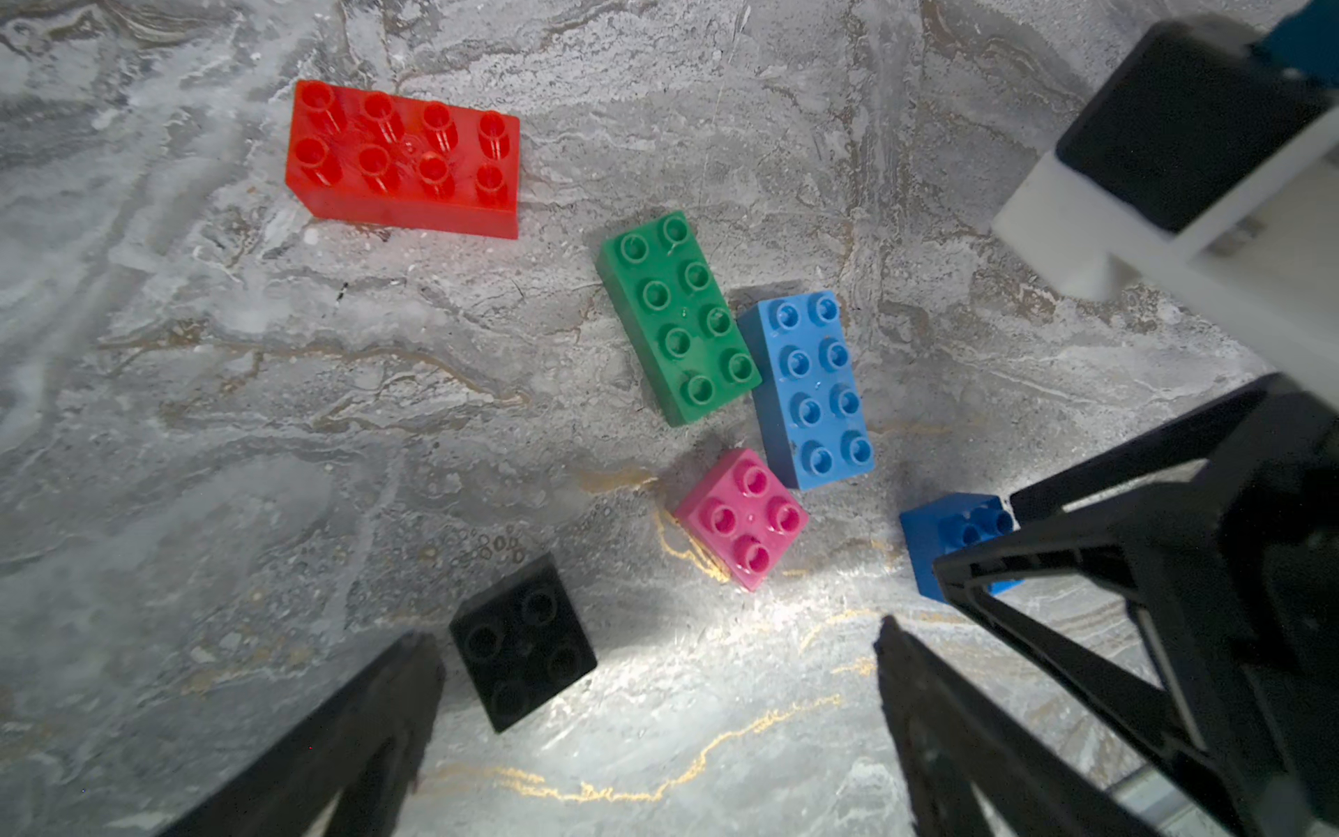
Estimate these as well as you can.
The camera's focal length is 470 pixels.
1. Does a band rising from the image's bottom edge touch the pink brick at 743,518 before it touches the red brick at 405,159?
yes
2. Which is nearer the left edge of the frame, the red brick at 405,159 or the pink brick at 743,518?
the red brick
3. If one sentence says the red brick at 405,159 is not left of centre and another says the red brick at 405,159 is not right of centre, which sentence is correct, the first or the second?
the second
